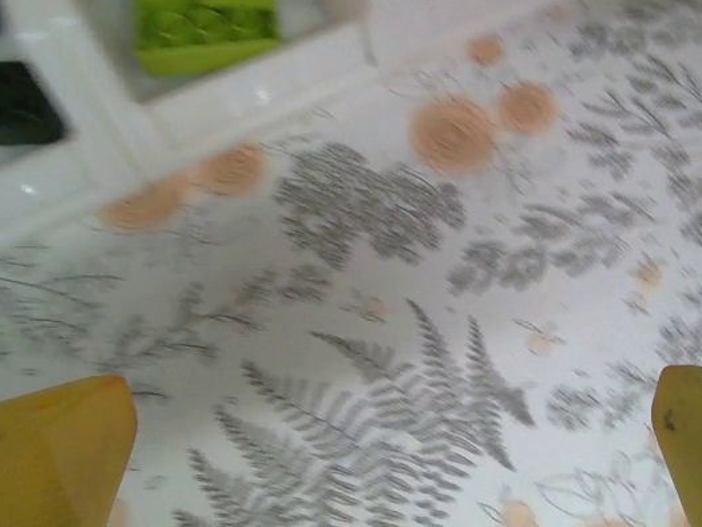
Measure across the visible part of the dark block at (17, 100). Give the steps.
True size ≈ 3.6 cm
Edges: (17, 62), (17, 145)
Size in the image = 145 - 62 = 83 px
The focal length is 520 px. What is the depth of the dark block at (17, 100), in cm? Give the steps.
Distance = focal length · true size / size in the image = 520 · 3.6 / 83 = 22.6 cm
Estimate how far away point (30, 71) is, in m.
0.22
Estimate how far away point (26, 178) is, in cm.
18.7
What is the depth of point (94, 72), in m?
0.18
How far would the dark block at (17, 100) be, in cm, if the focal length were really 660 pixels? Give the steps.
Distance = focal length · true size / size in the image = 660 · 3.6 / 83 = 28.6 cm
